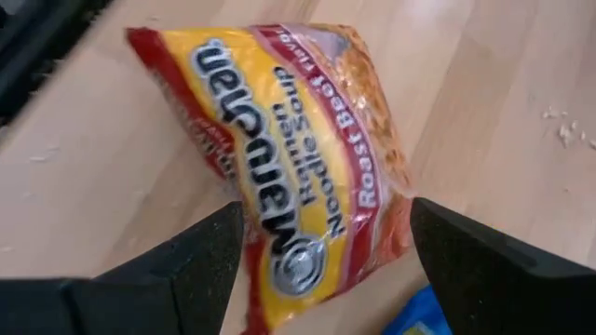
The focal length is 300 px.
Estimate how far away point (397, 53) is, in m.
0.190
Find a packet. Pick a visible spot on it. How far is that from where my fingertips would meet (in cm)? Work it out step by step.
Where the fingertips would meet: pixel (324, 219), depth ~ 10.9 cm
Packet: pixel (298, 167), depth ~ 10.8 cm
Forward = object depth - fingertip depth = 10.8 - 10.9 = -0.1 cm
Right of the fingertips ~ -0.9 cm
Down from the fingertips ~ -1.8 cm
Total distance = sqrt(forward**2 + right**2 + down**2) = sqrt((-0.1)**2 + (-0.9)**2 + (-1.8)**2) = 2.0 cm
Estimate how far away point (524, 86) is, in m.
0.207
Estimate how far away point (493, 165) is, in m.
0.192
